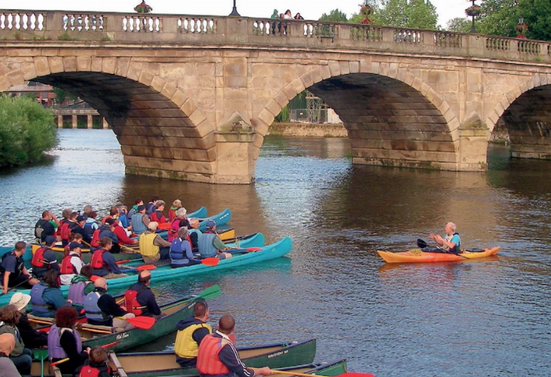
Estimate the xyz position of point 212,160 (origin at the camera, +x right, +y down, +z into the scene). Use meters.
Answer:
(-2.32, -1.06, 30.84)

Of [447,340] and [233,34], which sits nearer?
[447,340]

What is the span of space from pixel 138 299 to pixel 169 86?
672 inches

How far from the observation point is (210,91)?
3010 centimetres

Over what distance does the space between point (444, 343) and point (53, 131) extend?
47005mm

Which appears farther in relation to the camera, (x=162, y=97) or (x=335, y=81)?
(x=335, y=81)

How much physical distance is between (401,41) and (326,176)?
705 cm

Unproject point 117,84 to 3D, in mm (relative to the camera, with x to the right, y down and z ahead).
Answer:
(-5780, -3832, 30410)

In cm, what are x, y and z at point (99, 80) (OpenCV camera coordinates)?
(-647, -397, 3050)

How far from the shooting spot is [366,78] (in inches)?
1404

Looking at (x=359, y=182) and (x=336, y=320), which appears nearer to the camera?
(x=336, y=320)

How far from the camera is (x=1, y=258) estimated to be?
16596 mm

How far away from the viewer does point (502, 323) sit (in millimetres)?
14221

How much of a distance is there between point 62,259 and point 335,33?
19.6 metres

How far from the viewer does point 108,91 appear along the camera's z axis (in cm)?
3191

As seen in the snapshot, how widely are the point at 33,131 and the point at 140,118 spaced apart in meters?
17.1

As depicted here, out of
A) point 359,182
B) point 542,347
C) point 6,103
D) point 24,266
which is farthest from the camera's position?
point 6,103

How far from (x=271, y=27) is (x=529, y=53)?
14.8 meters

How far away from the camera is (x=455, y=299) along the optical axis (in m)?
15.8

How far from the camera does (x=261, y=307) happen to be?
49.6ft

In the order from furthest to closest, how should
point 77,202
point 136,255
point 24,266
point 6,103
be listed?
point 6,103, point 77,202, point 136,255, point 24,266

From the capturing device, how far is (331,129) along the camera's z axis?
77.1 meters

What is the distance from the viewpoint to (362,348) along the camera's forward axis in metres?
12.8
